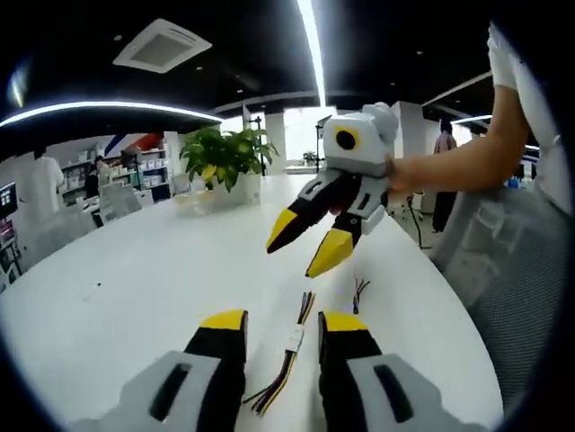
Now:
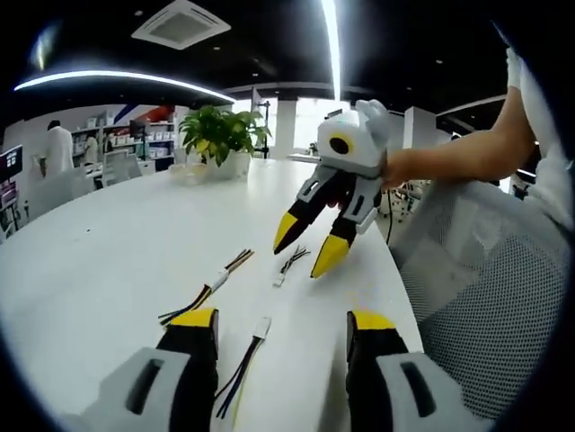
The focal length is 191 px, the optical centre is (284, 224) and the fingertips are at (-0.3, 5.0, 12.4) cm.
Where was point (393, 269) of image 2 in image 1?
[435, 272]
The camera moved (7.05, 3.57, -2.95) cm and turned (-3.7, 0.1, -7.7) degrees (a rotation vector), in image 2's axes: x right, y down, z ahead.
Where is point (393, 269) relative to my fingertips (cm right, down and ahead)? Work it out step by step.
In image 1: (435, 272)
Lens distortion: too large to triangulate
Depth by eye ≈ 24.5 cm
Right of the camera ≈ 16.3 cm
Down from the camera ≈ 6.8 cm
From the fingertips = (right, down, depth) − fingertips = (16.3, 6.8, 24.5) − (-0.3, 5.0, 12.4) = (16.6, 1.8, 12.1) cm
Would the fingertips close on that exact spot? no
